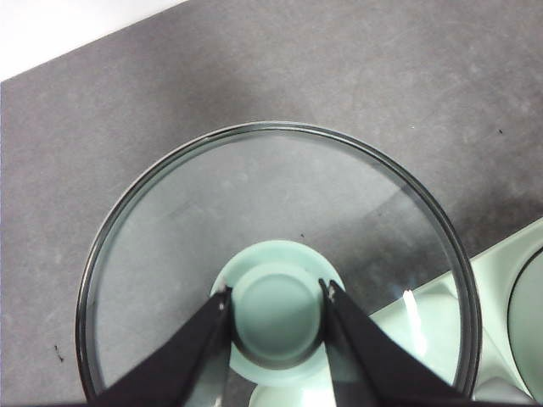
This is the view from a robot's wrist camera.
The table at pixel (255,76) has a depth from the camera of 40 centimeters.
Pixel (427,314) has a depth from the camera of 25 centimeters.
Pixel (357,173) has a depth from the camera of 37 centimeters.
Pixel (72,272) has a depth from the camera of 35 centimeters.
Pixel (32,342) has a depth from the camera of 33 centimeters.
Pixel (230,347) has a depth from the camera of 11 centimeters.
